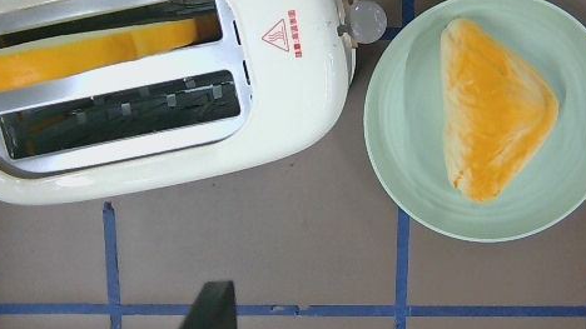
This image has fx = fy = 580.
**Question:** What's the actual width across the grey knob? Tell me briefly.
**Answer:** About 2.2 centimetres.

